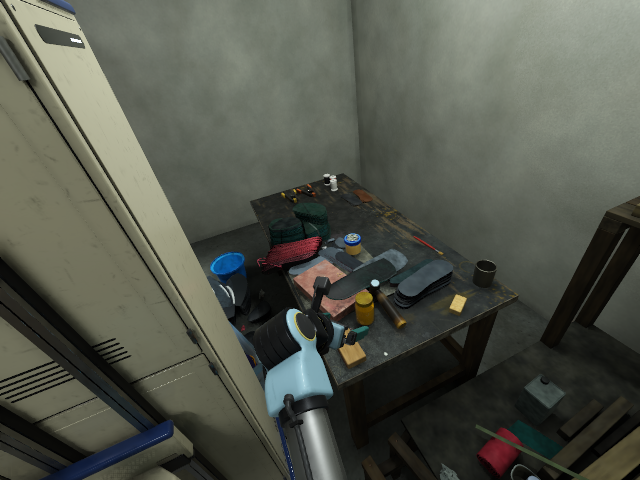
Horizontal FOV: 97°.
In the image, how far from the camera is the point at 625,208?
802 millimetres

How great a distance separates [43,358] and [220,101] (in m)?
2.169

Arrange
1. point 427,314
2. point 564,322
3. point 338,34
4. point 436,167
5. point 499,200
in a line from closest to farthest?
point 427,314 < point 564,322 < point 499,200 < point 436,167 < point 338,34

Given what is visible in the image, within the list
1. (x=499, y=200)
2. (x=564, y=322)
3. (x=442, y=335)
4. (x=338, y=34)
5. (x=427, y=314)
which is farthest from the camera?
(x=338, y=34)

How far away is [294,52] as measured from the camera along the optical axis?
7.128 ft

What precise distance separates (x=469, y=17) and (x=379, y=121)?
1.005m

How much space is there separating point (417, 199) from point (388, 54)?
40.90 inches

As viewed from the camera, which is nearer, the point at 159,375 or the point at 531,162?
the point at 159,375

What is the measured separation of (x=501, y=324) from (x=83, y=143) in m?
1.808

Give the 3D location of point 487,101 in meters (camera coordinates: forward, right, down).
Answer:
(1.401, 0.832, -0.688)

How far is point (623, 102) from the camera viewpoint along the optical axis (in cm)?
95.5

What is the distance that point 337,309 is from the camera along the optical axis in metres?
0.924

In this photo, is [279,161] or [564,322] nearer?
[564,322]

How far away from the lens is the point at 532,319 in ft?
4.949

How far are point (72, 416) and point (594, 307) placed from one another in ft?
5.348

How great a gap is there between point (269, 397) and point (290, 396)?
0.036 metres

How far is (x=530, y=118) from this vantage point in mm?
1243

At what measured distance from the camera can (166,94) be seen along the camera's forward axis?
6.562 ft

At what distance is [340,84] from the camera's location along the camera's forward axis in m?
2.422

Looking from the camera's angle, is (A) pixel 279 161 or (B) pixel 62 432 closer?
(B) pixel 62 432

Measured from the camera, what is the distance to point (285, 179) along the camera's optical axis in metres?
2.660

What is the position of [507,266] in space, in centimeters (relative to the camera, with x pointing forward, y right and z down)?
(161.7, 107.5, 15.2)

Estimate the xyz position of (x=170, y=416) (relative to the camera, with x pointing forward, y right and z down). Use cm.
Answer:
(55.0, -29.1, 34.4)
